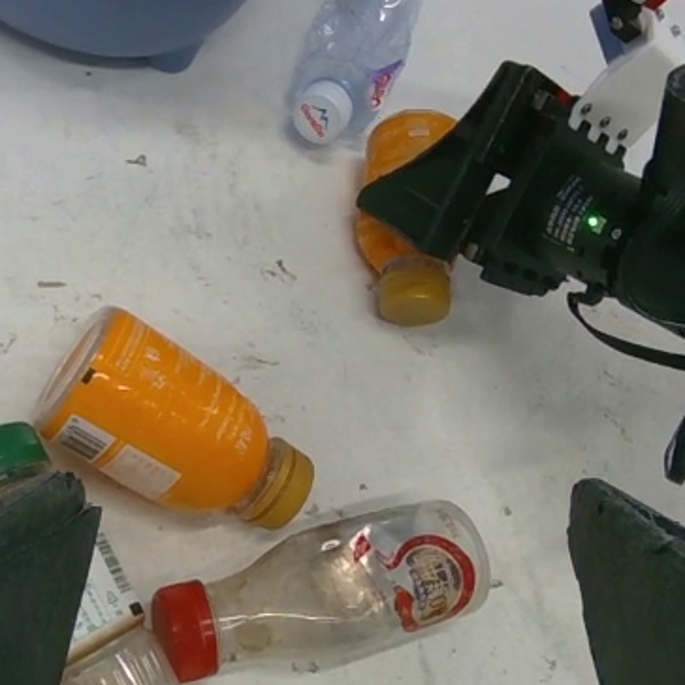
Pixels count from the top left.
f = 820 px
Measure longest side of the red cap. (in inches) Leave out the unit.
1.5
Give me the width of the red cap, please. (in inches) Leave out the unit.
1.0
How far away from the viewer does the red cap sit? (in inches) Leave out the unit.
12.6
